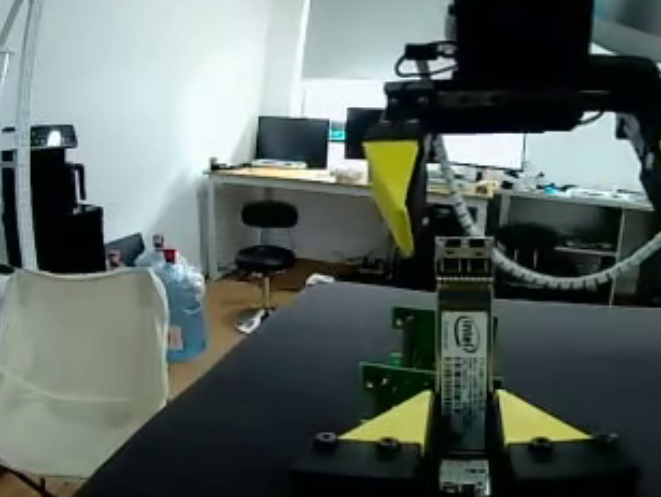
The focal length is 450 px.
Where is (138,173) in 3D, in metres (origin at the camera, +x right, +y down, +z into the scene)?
(-1.083, -0.386, 2.334)

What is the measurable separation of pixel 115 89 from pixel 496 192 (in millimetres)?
2145

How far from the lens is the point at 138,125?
2.264 m

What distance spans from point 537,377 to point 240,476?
330 millimetres

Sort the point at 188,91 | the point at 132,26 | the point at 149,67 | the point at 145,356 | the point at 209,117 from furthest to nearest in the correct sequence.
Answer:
the point at 209,117
the point at 188,91
the point at 149,67
the point at 132,26
the point at 145,356

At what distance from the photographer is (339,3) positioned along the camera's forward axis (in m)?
2.982

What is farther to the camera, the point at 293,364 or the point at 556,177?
the point at 556,177

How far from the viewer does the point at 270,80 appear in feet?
10.815

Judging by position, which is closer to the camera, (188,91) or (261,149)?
(188,91)

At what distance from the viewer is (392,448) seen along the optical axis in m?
0.087

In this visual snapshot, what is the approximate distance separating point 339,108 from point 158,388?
2.567 metres

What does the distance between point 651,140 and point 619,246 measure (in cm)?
268.6

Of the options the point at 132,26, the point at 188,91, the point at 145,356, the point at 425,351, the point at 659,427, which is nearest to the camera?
the point at 425,351

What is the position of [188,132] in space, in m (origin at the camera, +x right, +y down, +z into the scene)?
(-0.909, -0.684, 2.654)

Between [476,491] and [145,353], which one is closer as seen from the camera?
[476,491]

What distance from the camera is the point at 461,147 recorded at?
2749 millimetres

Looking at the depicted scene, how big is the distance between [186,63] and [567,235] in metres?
2.578

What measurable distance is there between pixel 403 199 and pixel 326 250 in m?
3.169

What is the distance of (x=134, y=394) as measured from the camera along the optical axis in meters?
1.044

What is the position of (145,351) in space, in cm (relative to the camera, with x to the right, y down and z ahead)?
(-48.1, 25.5, 106.2)

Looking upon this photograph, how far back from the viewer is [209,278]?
3030 millimetres

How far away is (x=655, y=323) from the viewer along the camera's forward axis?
21.47 inches

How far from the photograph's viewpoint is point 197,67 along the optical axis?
259.0 cm
